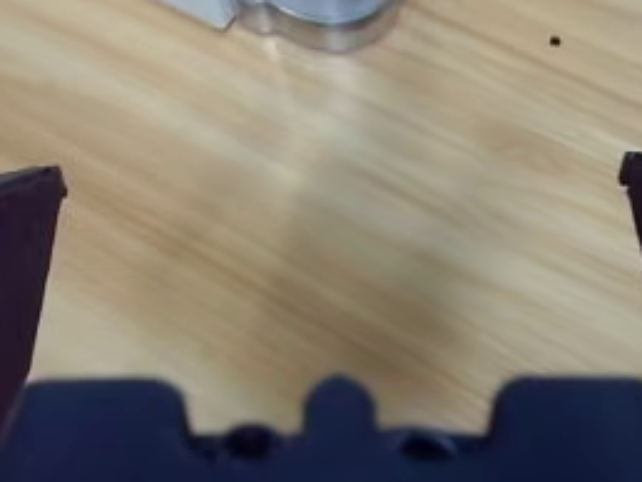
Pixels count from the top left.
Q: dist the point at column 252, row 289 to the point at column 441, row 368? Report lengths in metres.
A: Approximately 0.081m.
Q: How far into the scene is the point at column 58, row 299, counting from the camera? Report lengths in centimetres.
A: Approximately 30.6cm.
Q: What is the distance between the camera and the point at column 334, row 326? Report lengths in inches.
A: Approximately 11.6in.
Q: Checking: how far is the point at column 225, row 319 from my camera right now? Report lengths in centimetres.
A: Approximately 29.9cm.
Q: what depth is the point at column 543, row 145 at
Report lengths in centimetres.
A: Approximately 30.8cm.
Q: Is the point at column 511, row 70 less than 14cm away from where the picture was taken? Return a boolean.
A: False
